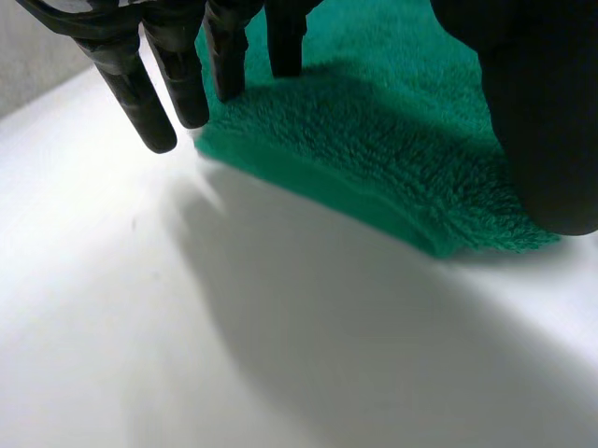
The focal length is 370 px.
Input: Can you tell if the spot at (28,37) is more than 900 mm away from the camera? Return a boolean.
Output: False
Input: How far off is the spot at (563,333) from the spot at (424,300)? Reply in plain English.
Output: Measured in 3D, the distance from the spot at (424,300) to the spot at (563,333) is 97 mm.
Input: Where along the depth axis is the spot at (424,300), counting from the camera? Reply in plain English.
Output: In this image, the depth of the spot at (424,300) is roughly 297 mm.
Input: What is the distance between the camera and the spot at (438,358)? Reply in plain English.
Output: The depth of the spot at (438,358) is 265 mm.
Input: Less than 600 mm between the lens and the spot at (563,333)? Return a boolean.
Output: True
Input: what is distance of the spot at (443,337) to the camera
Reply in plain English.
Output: The camera sees the spot at (443,337) at a depth of 275 mm.
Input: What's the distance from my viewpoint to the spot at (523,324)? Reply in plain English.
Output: In camera coordinates, the spot at (523,324) has a depth of 271 mm.
